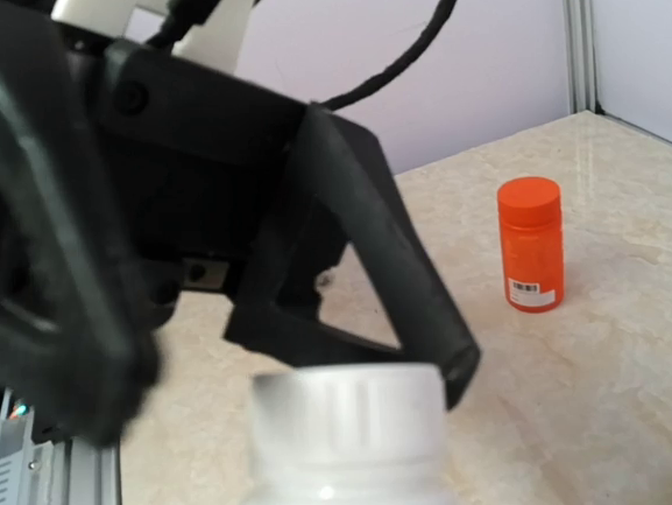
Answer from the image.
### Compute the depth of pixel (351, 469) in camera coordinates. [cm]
7.3 cm, roughly.

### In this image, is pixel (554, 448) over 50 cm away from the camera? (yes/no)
No.

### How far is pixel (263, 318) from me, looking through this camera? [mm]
It's 156 mm away.

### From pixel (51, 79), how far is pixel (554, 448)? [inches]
Best guess: 15.2 in.

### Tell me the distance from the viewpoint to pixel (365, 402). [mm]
It's roughly 76 mm from the lens.

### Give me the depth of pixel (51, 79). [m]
0.085 m from the camera.

